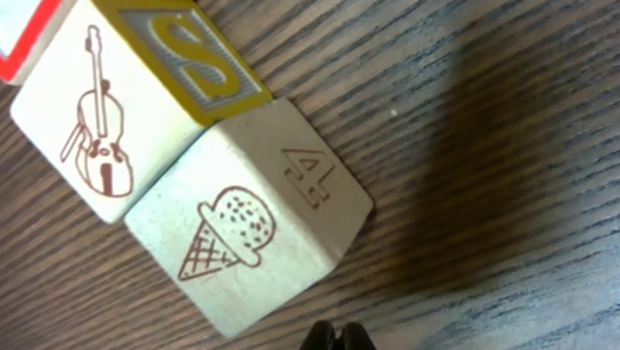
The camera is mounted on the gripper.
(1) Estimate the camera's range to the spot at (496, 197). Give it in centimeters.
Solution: 9.0 cm
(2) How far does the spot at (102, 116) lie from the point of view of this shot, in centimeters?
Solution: 8.0 cm
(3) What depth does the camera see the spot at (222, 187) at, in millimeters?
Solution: 77 mm
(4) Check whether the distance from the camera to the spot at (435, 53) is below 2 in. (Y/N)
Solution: N
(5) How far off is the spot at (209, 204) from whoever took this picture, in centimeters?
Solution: 7.8 cm
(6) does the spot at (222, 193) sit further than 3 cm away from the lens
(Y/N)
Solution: Y
